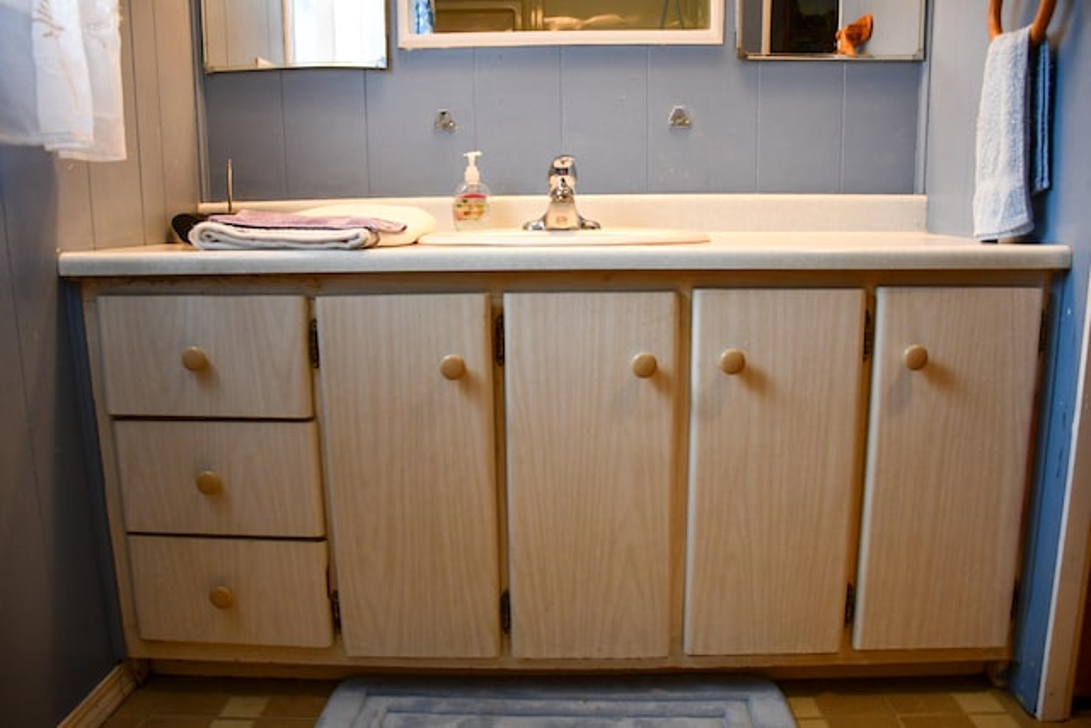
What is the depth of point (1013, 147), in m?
1.088
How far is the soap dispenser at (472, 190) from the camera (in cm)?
147.1
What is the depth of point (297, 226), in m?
1.102
